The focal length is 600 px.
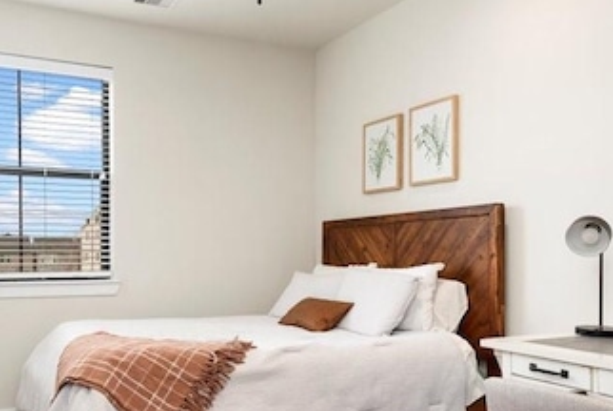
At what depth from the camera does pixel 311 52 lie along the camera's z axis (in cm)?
527

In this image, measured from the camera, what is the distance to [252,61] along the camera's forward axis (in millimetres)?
4973

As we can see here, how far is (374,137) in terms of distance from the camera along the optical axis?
4496mm

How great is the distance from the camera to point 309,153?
5.19 m

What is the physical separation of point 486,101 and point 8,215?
3.16m

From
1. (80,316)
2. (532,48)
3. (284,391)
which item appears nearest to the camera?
(284,391)

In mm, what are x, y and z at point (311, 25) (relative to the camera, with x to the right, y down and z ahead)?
(14, -1348, 4715)

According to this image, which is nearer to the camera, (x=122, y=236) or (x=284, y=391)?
(x=284, y=391)

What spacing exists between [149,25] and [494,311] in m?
3.12

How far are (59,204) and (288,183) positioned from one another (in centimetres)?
185

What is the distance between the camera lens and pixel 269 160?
499 cm

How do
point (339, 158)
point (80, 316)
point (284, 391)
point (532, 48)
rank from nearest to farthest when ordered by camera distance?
point (284, 391), point (532, 48), point (80, 316), point (339, 158)

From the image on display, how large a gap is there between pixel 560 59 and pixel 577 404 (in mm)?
2123

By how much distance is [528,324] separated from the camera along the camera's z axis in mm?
3356

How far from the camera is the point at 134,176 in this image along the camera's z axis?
4.37 metres

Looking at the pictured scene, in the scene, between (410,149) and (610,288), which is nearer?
(610,288)

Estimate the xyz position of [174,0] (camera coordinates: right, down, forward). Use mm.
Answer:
(-904, -1369, 4103)

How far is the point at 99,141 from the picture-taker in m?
4.33

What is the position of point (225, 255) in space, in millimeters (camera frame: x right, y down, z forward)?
(-649, 404, 4705)

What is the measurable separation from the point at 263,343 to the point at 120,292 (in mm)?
1685

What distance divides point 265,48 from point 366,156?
1304 millimetres

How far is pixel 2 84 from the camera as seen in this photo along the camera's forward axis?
13.1ft
